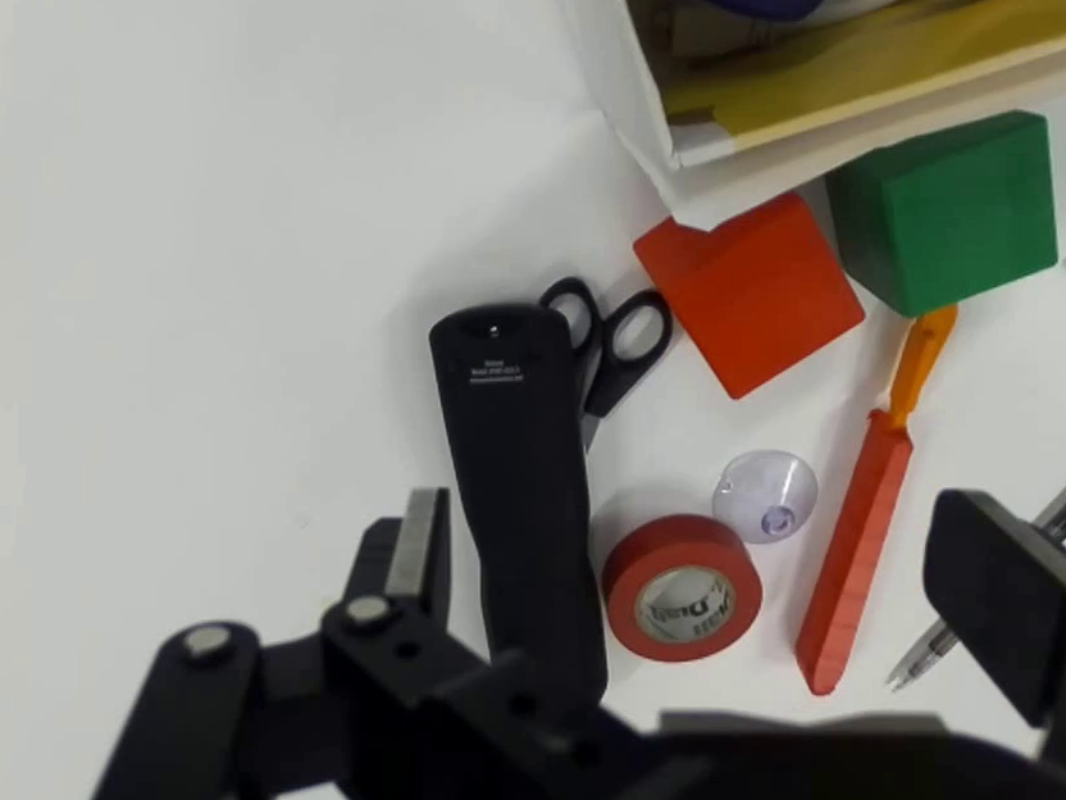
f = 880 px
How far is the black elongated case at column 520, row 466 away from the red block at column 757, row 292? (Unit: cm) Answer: 10 cm
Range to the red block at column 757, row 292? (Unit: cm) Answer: 27 cm
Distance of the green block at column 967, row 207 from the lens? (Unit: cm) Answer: 26 cm
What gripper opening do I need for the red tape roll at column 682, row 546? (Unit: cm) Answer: 7 cm
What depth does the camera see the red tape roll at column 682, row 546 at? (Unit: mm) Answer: 356 mm
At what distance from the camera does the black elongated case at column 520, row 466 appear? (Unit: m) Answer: 0.32 m
